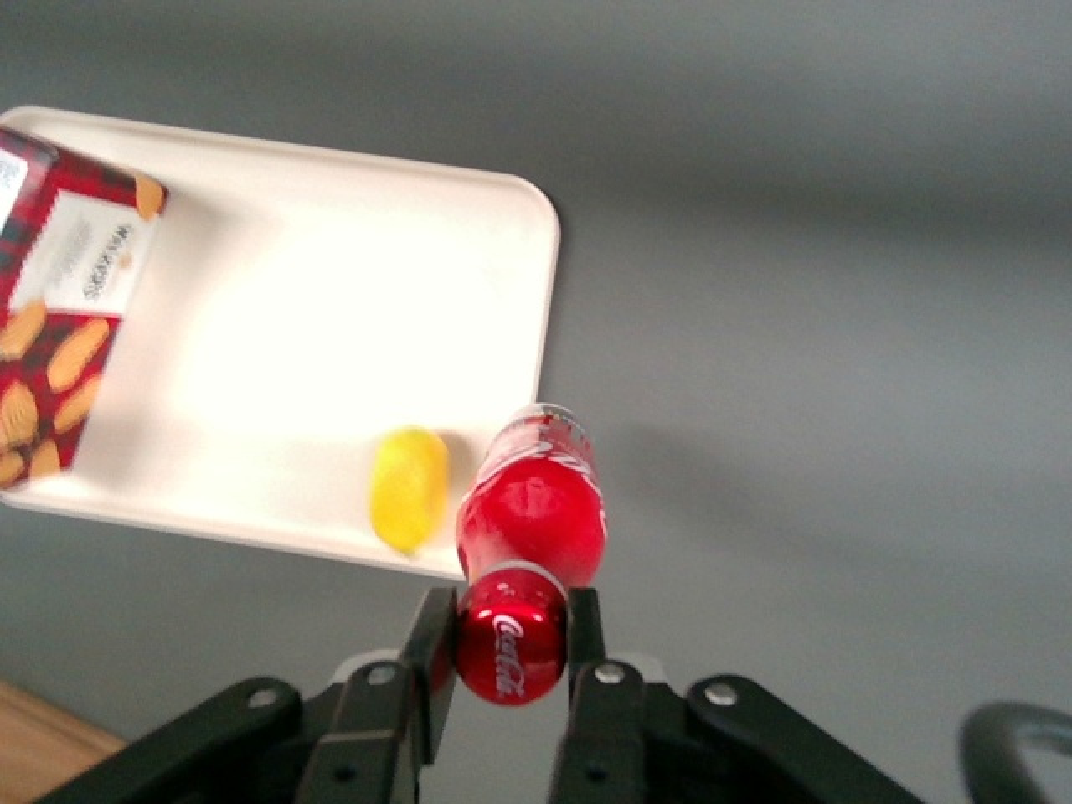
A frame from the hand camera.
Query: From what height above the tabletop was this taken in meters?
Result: 0.431 m.
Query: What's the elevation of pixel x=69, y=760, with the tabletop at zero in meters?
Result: 0.023 m.
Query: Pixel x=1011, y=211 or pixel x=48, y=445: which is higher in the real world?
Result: Pixel x=48, y=445.
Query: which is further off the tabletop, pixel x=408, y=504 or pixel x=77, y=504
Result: Pixel x=408, y=504.
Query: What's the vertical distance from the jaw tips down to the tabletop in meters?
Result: 0.283 m.
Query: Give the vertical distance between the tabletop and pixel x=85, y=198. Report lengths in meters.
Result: 0.067 m.
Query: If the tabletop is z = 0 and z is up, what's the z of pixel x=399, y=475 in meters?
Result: 0.048 m.
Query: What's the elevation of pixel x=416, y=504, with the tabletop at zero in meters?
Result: 0.046 m.
